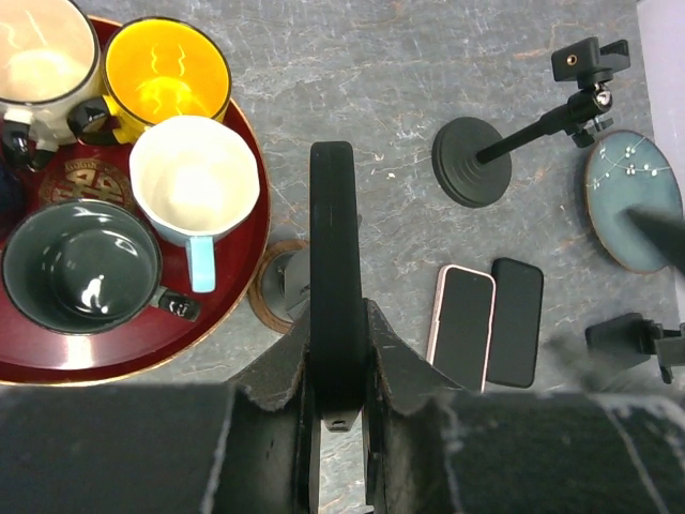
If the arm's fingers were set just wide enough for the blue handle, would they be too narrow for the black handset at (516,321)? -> yes
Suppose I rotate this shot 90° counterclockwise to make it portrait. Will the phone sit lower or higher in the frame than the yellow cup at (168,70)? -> higher
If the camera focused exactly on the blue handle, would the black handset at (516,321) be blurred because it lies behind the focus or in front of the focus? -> behind the focus
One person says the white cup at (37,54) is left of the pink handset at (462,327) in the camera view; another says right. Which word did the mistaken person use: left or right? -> right
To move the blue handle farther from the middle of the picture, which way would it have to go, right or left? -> left
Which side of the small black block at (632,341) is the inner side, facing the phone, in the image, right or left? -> left
